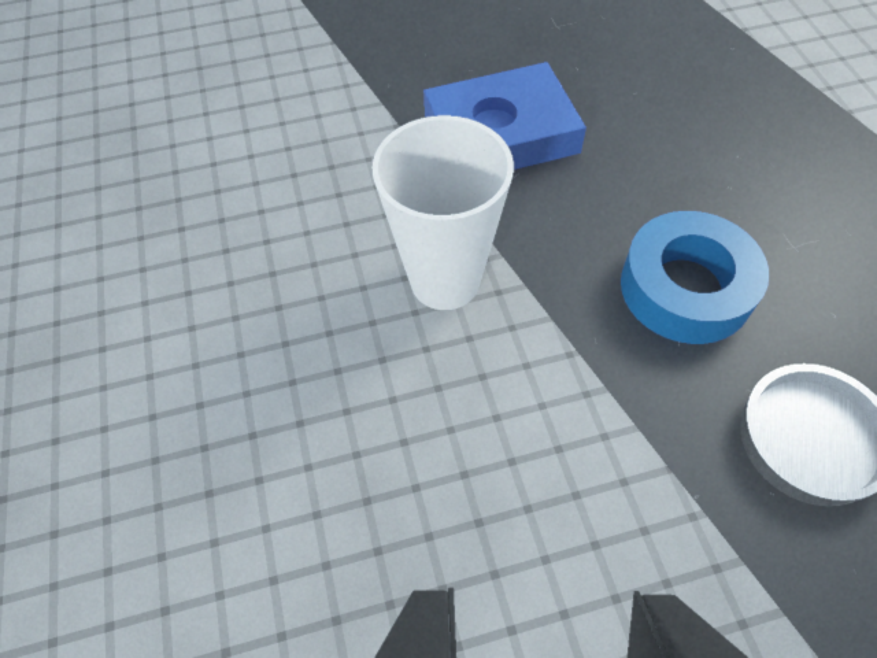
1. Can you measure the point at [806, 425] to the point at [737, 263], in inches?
2.9
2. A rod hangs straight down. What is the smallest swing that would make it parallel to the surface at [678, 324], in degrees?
1
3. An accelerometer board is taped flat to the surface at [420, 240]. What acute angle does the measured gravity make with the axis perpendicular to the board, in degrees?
82
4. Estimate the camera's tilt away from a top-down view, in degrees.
31
